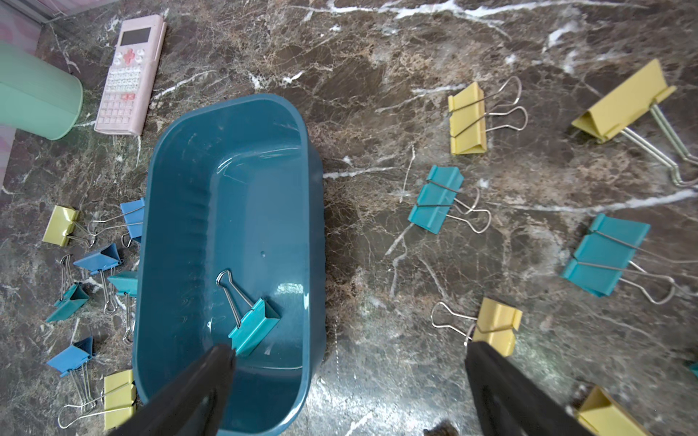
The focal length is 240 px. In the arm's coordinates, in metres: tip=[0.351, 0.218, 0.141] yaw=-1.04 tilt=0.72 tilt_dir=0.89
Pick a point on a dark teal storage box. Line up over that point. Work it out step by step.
Dark teal storage box: pixel (227, 212)
Going straight down, the gripper lands at: (390, 311)
Gap right in the image ≈ -0.177 m
Gap up in the image ≈ 0.092 m
Image right, in the arm's axes = (cos(yaw), sin(yaw)) = (cos(-1.04), sin(-1.04)) = (0.506, -0.862)
Image up, in the arm's axes = (-sin(yaw), cos(yaw)) = (0.862, 0.506)
Move = gap right × image right + gap up × image up = -0.177 × (0.506, -0.862) + 0.092 × (0.862, 0.506) = (-0.010, 0.199) m
Goal = tip + move = (0.351, 0.218) + (-0.010, 0.199) = (0.341, 0.417) m
Distance to move = √((-0.010)² + 0.199²) = 0.199 m
Lined up already (within 0.02 m)? 0.199 ≥ 0.02, so no
